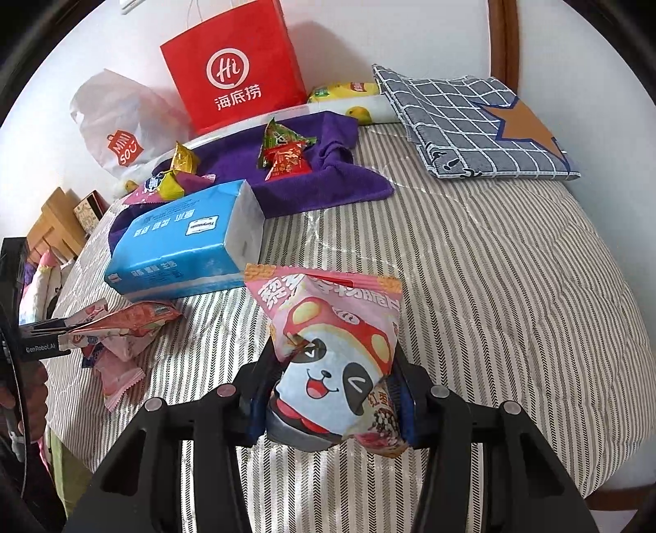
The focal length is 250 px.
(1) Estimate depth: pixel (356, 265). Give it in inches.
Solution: 7.9 in
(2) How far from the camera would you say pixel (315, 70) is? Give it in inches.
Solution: 16.1 in
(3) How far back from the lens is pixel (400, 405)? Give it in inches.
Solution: 3.1 in
